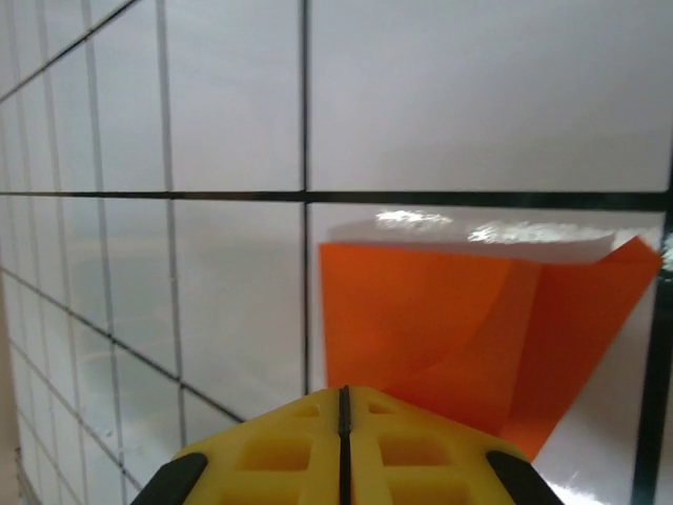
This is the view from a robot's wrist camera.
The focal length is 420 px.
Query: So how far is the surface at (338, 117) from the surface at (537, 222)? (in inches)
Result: 2.7 in
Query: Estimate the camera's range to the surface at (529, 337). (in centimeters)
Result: 9.4 cm
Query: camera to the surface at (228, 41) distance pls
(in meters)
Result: 0.163 m
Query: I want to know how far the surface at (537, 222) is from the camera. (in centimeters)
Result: 9.3 cm
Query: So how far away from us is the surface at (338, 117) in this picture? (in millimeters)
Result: 129 mm
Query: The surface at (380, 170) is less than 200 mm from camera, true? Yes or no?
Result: Yes
